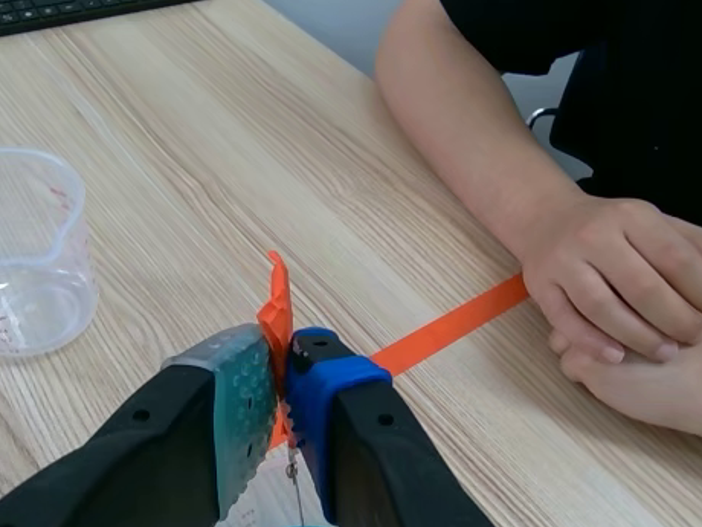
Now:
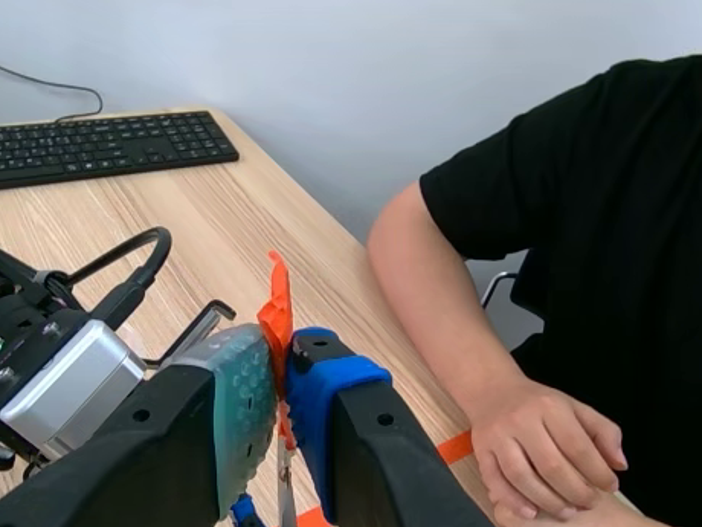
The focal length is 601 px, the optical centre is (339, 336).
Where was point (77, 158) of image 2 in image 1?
[12, 6]
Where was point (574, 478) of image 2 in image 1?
[674, 302]
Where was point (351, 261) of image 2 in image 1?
[356, 95]
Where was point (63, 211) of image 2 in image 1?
[1, 69]
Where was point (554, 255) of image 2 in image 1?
[614, 48]
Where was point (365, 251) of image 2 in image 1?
[372, 83]
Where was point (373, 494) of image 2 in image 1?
on the gripper
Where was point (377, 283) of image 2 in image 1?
[390, 115]
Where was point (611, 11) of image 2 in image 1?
out of view
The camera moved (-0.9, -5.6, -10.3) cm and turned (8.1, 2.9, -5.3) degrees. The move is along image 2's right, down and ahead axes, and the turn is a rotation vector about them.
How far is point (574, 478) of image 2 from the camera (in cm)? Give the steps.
In image 1: (674, 302)
Lens distortion: small
With the camera's turn undone = (674, 302) rotated by (-8.1, -2.9, 5.3) degrees = (635, 416)
Parallax in y = 416 − 478 = -62 px
Pixels from centre = 416 − 336 = 80 px
Depth = (focal length × move down − pixels from centre × move ahead) / parallax = (601 × (-5.6) − 80 × (-10.3)) / (-62) = (-3365.6 − (-824)) / (-62) = -2541.6 / (-62) = 41.0 cm
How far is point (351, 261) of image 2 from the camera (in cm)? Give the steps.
In image 1: (356, 95)
Lens distortion: small
With the camera's turn undone = (356, 95) rotated by (-8.1, -2.9, 5.3) degrees = (343, 190)
Parallax in y = 190 − 261 = -71 px
Pixels from centre = 190 − 336 = -146 px
Depth = (focal length × move down − pixels from centre × move ahead) / parallax = (601 × (-5.6) − (-146) × (-10.3)) / (-71) = (-3365.6 − 1503.8) / (-71) = -4869.4 / (-71) = 68.6 cm
